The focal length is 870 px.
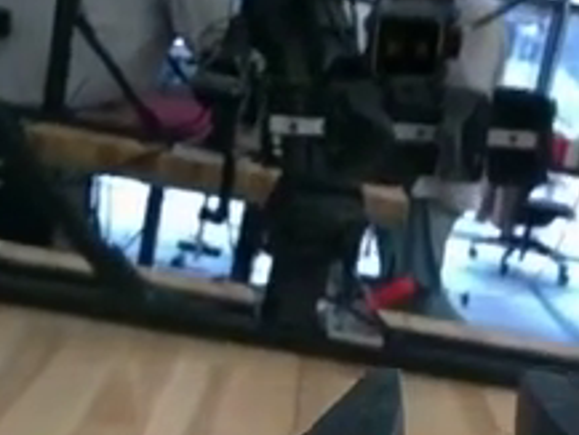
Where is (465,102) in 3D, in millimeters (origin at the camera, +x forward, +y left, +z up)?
(532, -109, 70)

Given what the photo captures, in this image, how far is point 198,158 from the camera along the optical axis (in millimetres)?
1666

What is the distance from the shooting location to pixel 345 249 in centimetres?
76.2

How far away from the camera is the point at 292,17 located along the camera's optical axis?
828 millimetres

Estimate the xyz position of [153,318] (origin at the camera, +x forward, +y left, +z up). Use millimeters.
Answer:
(765, 114, -88)

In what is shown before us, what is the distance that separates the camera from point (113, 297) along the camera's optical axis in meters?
0.770

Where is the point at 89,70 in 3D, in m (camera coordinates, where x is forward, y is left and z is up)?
(1.848, 0.398, 0.294)

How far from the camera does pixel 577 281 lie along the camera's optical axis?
14.107 ft

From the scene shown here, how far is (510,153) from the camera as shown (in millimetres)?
551

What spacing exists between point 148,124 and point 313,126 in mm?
1272

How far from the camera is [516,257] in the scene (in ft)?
14.207

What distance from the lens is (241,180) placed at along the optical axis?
1.643 metres

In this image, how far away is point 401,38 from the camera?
1.840 feet
